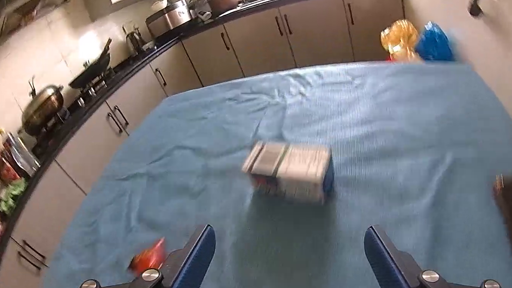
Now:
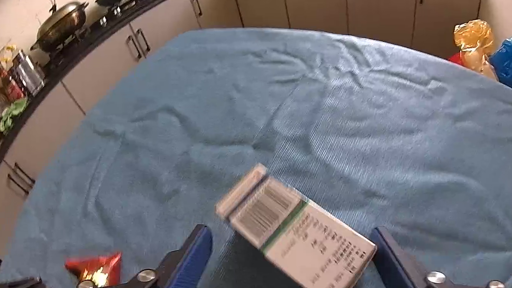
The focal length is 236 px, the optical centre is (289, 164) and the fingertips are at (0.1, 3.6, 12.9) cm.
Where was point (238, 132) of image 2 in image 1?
[237, 144]
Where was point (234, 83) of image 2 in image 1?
[224, 119]
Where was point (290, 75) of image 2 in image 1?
[260, 105]
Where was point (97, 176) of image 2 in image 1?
[133, 203]
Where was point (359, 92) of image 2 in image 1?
[307, 101]
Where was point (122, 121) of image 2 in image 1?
[142, 166]
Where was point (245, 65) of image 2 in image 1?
[228, 107]
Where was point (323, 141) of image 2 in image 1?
[291, 132]
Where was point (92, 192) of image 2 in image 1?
[132, 214]
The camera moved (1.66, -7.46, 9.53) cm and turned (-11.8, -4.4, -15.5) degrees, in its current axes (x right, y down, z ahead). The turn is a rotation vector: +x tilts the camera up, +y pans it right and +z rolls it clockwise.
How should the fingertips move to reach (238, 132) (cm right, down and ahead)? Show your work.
Match in image 1: (237, 144)
Lens distortion: small
Without the rotation = (237, 144) rotated by (11.8, 4.4, 15.5) degrees = (268, 83)
Shift in y = 83 − 132 = -49 px
Pixels from centre = 83 − 164 = -81 px
Depth = (focal length × move down − pixels from centre × move ahead) / shift = (236 × (-7.46) − (-81) × 9.53) / (-49) = (-1760.56 − (-771.93)) / (-49) = -988.63 / (-49) = 20.2 cm
Right of the camera = (x − centre x) × depth / focal length = (238 − 289) × 20.2 / 236 = -4.4 cm
Down from the camera = (y − centre y) × depth / focal length = (132 − 164) × 20.2 / 236 = -2.7 cm
From the fingertips = (right, down, depth) − fingertips = (-4.4, -2.7, 20.2) − (0.1, 3.6, 12.9) = (-4.5, -6.3, 7.3) cm
Between the fingers? no
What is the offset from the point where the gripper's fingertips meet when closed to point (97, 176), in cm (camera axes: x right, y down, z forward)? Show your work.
Match in image 1: (133, 203)
Lens distortion: too large to triangulate
Estimated depth ≈ 19.9 cm
Right of the camera ≈ -21.4 cm
Down from the camera ≈ 1.3 cm
From the fingertips = (right, down, depth) − fingertips = (-21.4, 1.3, 19.9) − (0.1, 3.6, 12.9) = (-21.5, -2.3, 7.0) cm
Between the fingers? no
